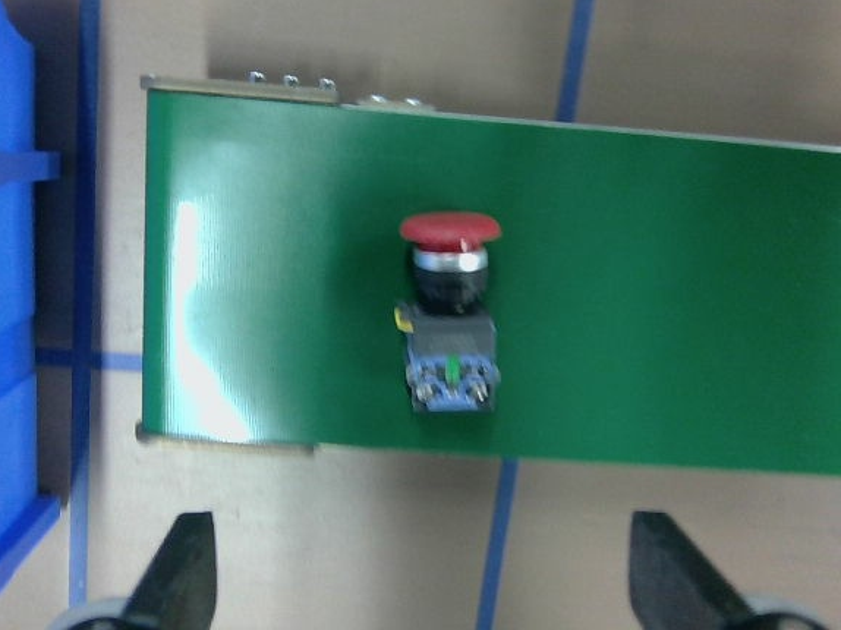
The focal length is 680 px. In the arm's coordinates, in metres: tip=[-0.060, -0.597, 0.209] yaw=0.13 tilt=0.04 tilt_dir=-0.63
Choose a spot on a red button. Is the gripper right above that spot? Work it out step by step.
Red button: pixel (457, 233)
Going straight down, the gripper lands at: (396, 365)
Offset right in the image ~ 0.026 m
Offset up in the image ~ 0.059 m
Image right, in the arm's axes = (cos(yaw), sin(yaw)) = (cos(0.13), sin(0.13)) = (0.992, 0.130)
Image up, in the arm's axes = (-sin(yaw), cos(yaw)) = (-0.130, 0.992)
Move = offset right * image right + offset up * image up = 0.026 * (0.992, 0.130) + 0.059 * (-0.130, 0.992) = (0.018, 0.062) m
Goal = tip + move = (-0.060, -0.597) + (0.018, 0.062) = (-0.042, -0.535) m
Distance to move = sqrt(0.018**2 + 0.062**2) = 0.065 m
Lined up (within 0.02 m)? 0.065 >= 0.02, so no
